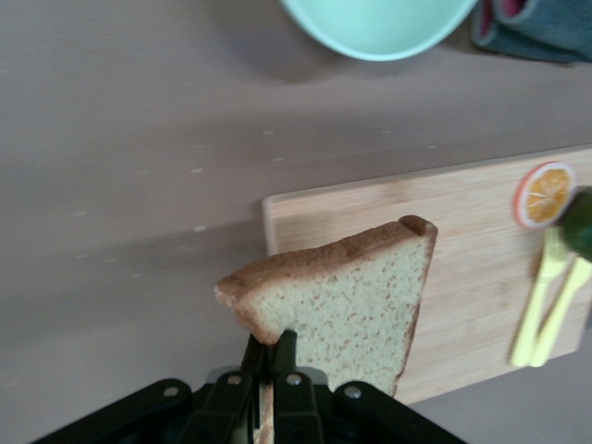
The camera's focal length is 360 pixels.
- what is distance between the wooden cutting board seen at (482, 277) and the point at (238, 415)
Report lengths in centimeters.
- 29 cm
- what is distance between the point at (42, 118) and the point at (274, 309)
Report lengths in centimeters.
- 17 cm
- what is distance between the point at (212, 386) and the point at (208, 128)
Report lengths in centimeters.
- 16 cm
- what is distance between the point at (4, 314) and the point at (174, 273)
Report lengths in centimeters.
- 11 cm
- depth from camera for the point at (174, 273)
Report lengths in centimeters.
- 26 cm
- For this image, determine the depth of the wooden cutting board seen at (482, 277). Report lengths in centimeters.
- 32 cm
